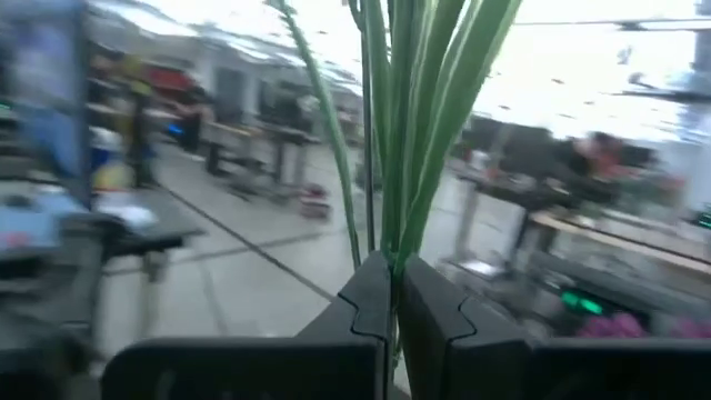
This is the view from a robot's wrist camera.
What's the range from the camera to the spot at pixel <477, 135> (cm)? Reply in plain English.
About 355cm.
What's the range from the camera to the spot at pixel <238, 25> (cm)? Reply in plain English.
About 431cm.
What's the range from the camera to the spot at pixel <261, 137> (cm)? Reply in plain English.
About 480cm.
